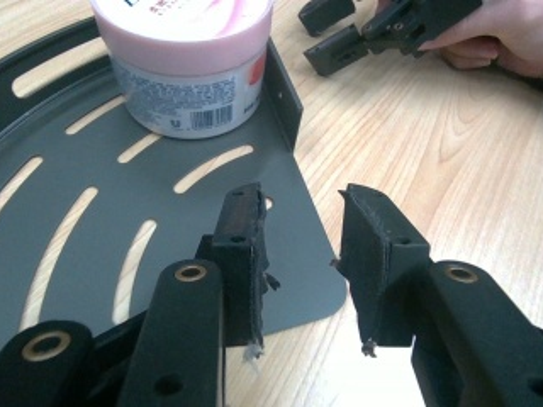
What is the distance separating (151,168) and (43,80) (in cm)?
10.5

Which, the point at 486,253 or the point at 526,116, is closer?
the point at 486,253

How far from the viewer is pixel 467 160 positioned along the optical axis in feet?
0.803

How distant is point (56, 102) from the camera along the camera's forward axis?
0.233 meters

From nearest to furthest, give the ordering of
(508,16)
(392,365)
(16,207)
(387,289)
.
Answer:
(387,289)
(392,365)
(16,207)
(508,16)

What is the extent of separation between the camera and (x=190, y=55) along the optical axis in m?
0.176

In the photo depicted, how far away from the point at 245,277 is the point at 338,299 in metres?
0.121

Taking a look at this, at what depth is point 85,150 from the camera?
219 mm

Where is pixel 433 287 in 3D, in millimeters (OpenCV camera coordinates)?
(31, 16, 70)

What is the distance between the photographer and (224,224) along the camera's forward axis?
0.086 m

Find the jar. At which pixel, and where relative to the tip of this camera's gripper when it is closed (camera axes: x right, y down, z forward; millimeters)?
(187, 58), offset (-49, -77, 63)

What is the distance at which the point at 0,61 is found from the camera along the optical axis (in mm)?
194

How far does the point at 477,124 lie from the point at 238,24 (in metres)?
0.187

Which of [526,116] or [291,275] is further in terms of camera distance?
[526,116]

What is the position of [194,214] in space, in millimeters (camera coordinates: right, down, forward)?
(-43, 6, 204)

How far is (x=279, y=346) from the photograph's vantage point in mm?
173

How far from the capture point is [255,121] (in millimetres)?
243

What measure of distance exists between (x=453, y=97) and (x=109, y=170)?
247 millimetres
